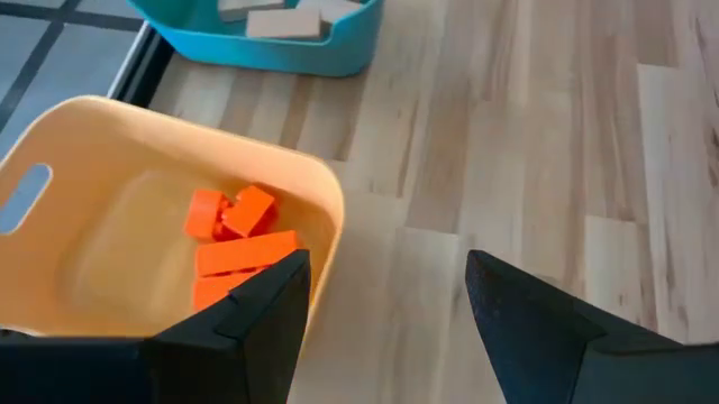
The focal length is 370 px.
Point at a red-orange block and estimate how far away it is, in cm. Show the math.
Pixel: (251, 253)
Edge pixels: (195, 262), (300, 244)
Apparent size = √((300 - 195)² + (262 - 244)²) = 107 px
Real size ≈ 6.8 cm
Distance from the camera = focal length · real size / apparent size = 370 · 6.8 / 107 = 23.5 cm
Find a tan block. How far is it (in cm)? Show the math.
Pixel: (293, 23)
Edge pixels: (247, 23), (320, 23)
Apparent size = 320 - 247 = 73 px
Real size ≈ 6.2 cm
Distance from the camera = focal length · real size / apparent size = 370 · 6.2 / 73 = 31.4 cm
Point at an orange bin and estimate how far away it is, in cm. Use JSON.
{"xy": [98, 248], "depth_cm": 26.7}
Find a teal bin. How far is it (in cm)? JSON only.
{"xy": [210, 40], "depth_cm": 28.4}
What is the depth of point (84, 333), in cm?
23.2
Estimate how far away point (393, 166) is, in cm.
28.4
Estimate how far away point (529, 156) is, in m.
0.280
